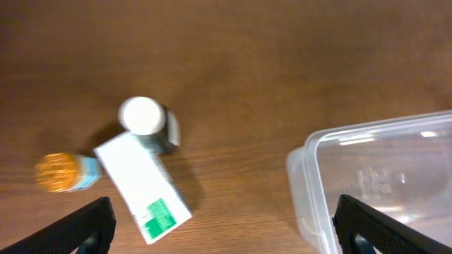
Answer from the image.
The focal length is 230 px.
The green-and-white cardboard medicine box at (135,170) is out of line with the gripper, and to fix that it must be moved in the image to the right.
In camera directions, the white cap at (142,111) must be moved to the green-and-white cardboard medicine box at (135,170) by 3.1 cm left, 6.0 cm down and 6.6 cm forward.
